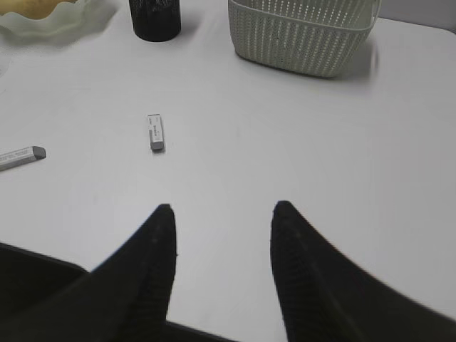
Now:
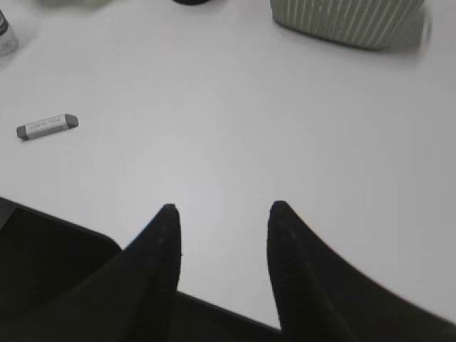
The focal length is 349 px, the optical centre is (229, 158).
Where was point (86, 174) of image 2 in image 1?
[54, 204]
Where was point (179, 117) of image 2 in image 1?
[148, 145]
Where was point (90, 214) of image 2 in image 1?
[58, 245]
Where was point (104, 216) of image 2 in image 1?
[73, 245]
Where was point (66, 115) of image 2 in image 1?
[33, 147]
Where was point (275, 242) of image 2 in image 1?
on the gripper
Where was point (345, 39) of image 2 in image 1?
[302, 69]
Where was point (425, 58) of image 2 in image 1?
[374, 84]
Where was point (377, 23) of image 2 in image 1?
[330, 54]
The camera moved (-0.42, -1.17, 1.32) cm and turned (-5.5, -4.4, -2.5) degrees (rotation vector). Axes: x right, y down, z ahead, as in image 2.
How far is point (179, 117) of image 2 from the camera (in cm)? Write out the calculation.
Same point in image 1: (148, 145)
Lens distortion: small
Without the rotation = (148, 145) rotated by (5.5, 4.4, 2.5) degrees = (177, 109)
Shift in y = 109 − 117 = -8 px, too small to triangulate
Depth ≈ 40.7 cm
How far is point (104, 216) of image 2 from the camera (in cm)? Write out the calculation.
Same point in image 1: (73, 245)
Lens distortion: small
Without the rotation = (73, 245) rotated by (5.5, 4.4, 2.5) degrees = (104, 202)
Shift in y = 202 − 216 = -14 px
Pixels from centre = 202 − 158 = 44 px
Depth = (focal length × move down − pixels from centre × move ahead) ÷ shift = (349 × (-1.17) − 44 × 1.32) ÷ (-14) = (-408.33 − 58.08) ÷ (-14) = -466.41 ÷ (-14) = 33.3 cm
